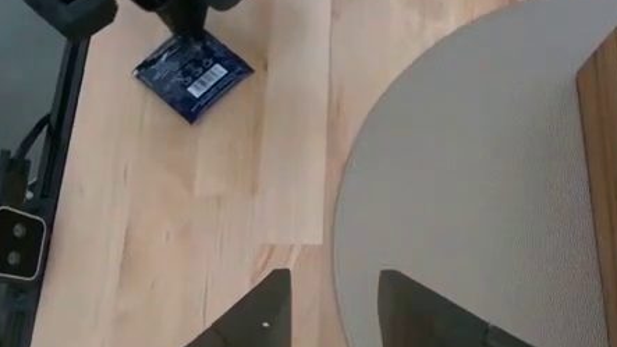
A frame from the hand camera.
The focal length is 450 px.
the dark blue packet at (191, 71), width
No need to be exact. around 61 mm
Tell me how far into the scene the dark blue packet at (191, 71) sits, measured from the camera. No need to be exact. around 341 mm
